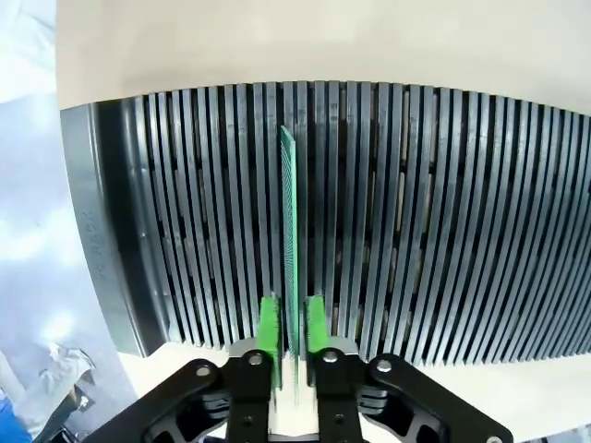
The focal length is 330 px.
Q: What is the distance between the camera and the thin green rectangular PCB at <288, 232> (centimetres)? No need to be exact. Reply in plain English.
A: The camera sees the thin green rectangular PCB at <288, 232> at a depth of 18 cm.
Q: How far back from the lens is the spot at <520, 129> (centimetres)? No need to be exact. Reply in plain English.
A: The distance from the camera to the spot at <520, 129> is 15 cm.
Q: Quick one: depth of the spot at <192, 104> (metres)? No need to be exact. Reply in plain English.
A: The distance from the camera to the spot at <192, 104> is 0.17 m.
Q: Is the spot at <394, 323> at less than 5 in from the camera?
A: Nope
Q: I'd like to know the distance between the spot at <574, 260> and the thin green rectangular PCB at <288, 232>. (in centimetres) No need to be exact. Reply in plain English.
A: The real-world distance between the spot at <574, 260> and the thin green rectangular PCB at <288, 232> is approximately 19 cm.
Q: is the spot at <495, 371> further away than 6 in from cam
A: Yep
